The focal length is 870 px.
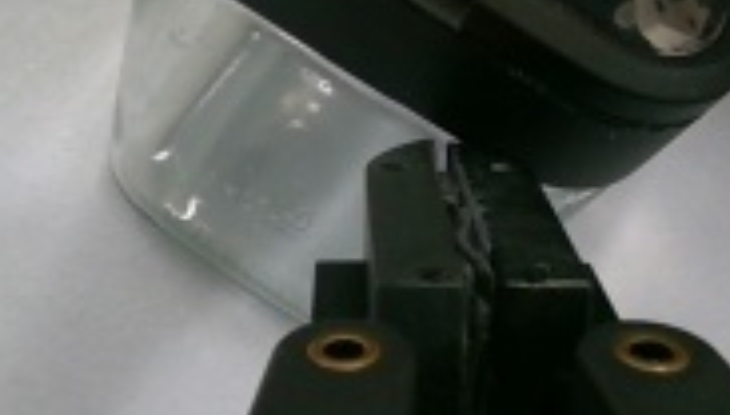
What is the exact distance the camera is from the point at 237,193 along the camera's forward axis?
0.460ft

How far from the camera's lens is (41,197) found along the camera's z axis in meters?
0.155

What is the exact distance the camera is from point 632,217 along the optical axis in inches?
7.86

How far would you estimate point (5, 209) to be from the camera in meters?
0.152

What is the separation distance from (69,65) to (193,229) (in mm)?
46

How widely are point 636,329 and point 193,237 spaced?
0.310 feet

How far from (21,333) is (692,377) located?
0.111 meters

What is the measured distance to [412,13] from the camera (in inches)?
3.65

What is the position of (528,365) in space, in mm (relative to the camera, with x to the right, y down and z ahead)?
(15, 15, 80)

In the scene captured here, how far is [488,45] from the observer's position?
0.093 m

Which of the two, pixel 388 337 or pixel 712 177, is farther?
pixel 712 177

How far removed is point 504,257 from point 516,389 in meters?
0.012

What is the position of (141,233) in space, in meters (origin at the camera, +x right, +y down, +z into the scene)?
(-0.041, 0.005, 0.158)

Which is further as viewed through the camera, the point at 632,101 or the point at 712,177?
the point at 712,177

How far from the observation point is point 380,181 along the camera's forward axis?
0.097 metres

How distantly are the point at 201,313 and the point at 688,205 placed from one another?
0.120 meters

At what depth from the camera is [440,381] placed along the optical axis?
0.080m

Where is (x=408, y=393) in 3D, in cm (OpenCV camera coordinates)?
(0.3, 1.5, 6.9)

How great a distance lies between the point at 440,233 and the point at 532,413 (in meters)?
0.019

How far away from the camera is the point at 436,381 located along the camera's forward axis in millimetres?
80
